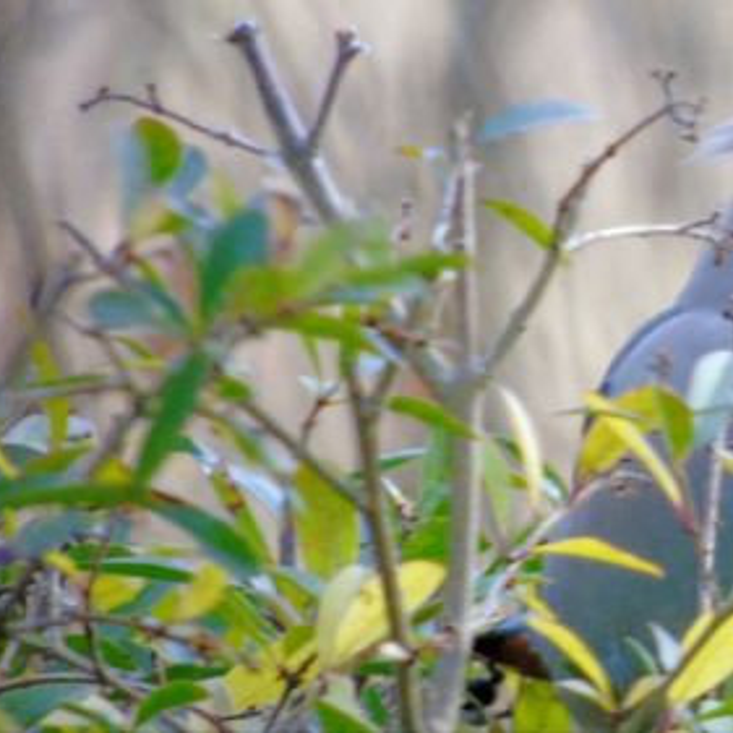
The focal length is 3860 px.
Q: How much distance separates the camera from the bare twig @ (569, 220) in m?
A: 0.601
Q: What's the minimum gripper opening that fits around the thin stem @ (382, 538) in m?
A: 0.004
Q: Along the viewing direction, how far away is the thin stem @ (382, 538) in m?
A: 0.574
